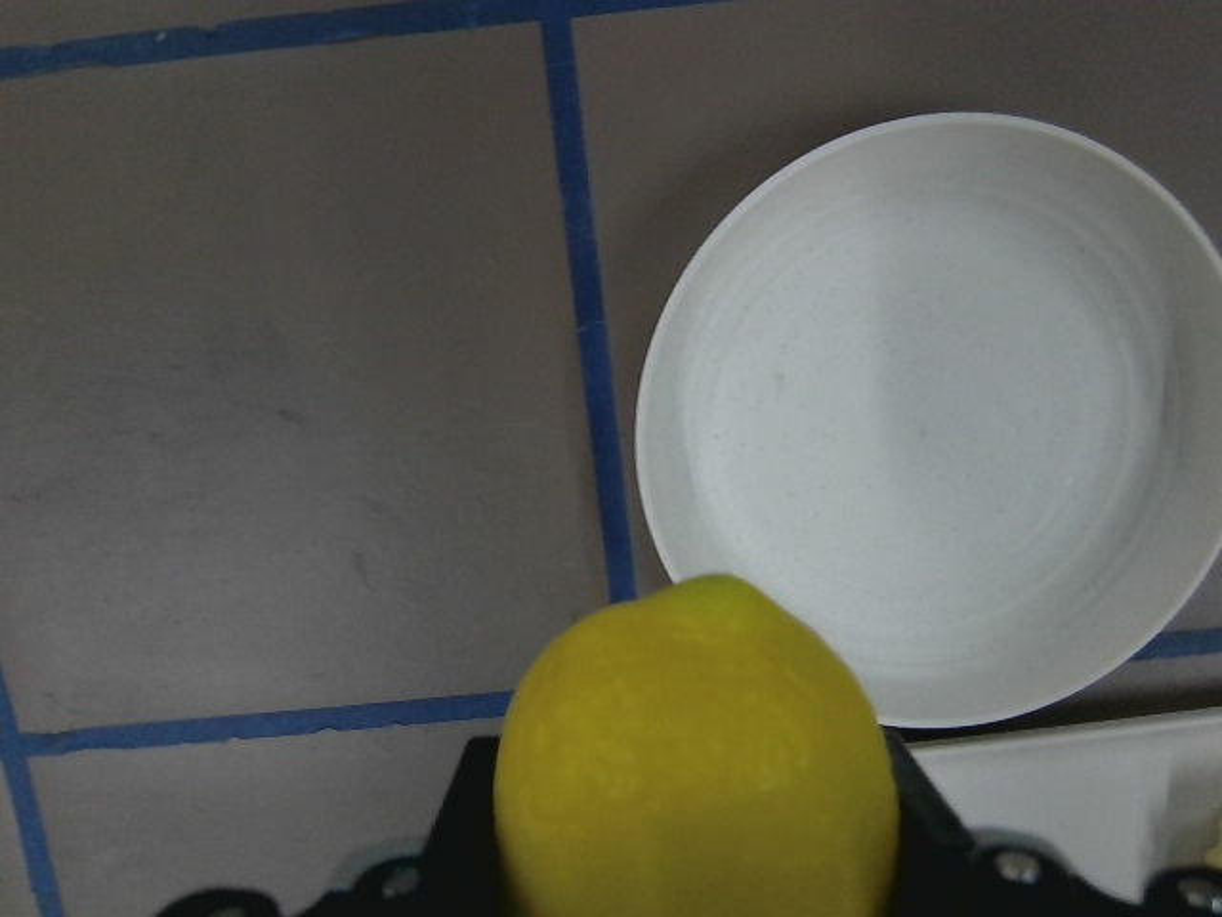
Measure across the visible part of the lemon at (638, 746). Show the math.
Physical span ≈ 6.0 cm
Edge pixels: (501, 746), (884, 746)
Span in the image = 884 − 501 = 383 px
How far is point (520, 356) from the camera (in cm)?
30.8
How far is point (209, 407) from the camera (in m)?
0.312
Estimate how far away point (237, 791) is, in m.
0.342
